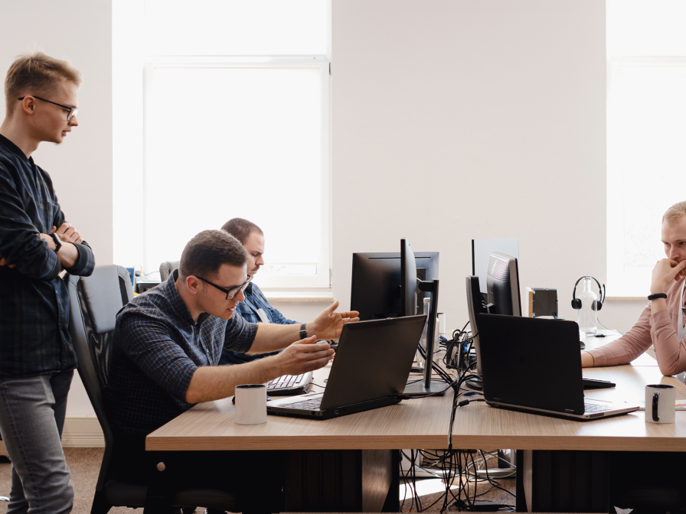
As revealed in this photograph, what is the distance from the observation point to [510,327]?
5.47 ft

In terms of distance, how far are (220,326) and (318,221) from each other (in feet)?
7.49

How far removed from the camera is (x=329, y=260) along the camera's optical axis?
14.3 feet

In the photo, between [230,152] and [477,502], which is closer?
[477,502]

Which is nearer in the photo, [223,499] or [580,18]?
[223,499]

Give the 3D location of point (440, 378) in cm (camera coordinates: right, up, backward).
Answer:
(31, -38, -221)

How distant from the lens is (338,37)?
13.1ft

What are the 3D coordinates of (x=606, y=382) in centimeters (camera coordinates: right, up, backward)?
(77, -37, -204)

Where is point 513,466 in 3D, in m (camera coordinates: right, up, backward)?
(0.82, -1.01, -3.39)

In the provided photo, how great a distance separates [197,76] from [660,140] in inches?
113

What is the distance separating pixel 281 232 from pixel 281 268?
223 mm

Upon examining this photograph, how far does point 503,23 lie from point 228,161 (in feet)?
5.96

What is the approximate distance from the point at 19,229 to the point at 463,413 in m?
1.13

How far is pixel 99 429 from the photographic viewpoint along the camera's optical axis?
3.94m

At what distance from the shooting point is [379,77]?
3.99 metres

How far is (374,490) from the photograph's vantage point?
189 cm

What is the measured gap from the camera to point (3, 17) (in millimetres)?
4036

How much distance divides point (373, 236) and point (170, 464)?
2443 millimetres

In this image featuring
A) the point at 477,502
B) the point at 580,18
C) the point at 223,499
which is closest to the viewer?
the point at 223,499

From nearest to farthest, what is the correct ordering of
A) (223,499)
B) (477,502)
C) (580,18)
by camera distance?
(223,499), (477,502), (580,18)

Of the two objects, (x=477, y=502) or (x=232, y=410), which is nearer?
(x=232, y=410)

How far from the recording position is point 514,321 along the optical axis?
5.43ft

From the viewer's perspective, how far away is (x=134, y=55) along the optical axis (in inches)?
170
